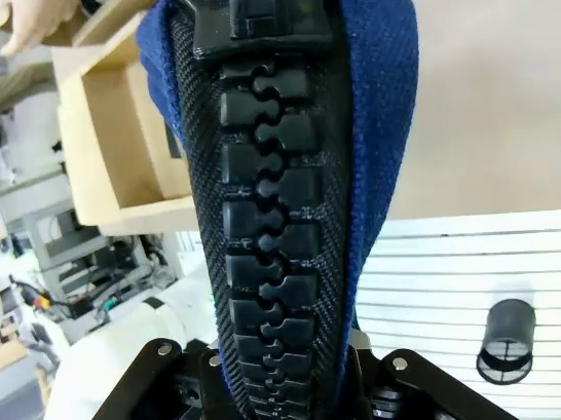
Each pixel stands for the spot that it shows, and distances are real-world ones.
distance from point column 176, row 35 to point column 356, row 162 is roughly 1.5 in
From the camera's viewpoint, the closer of point column 356, row 162 and point column 13, row 411 is point column 356, row 162.
The depth offset of point column 129, row 39 relative to point column 439, row 154 is 3.0 in.
Of point column 176, row 35 and point column 545, row 231, the one farther from the camera is point column 545, row 231.
